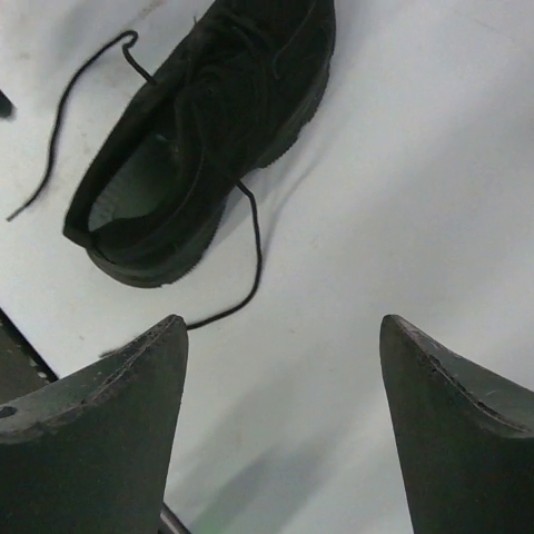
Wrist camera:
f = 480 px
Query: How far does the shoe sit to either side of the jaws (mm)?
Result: left by 43
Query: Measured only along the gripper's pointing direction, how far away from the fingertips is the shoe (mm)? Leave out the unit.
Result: 187
